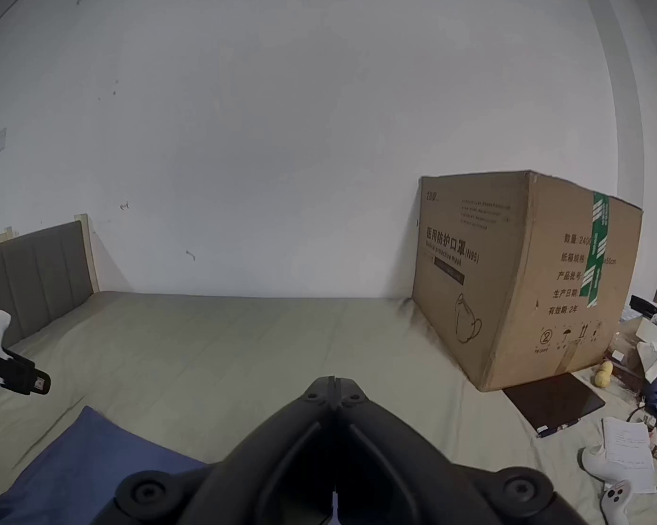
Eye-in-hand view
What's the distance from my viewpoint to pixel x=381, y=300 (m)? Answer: About 1.055 m from the camera.
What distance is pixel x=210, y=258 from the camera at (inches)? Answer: Estimated at 40.6 in.
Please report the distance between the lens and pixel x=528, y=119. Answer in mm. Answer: Close to 893 mm.
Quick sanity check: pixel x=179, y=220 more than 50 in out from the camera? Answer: No.
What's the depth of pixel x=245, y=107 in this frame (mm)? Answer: Approximately 886 mm.
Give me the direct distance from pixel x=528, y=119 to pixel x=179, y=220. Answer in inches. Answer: Just about 62.9 in.
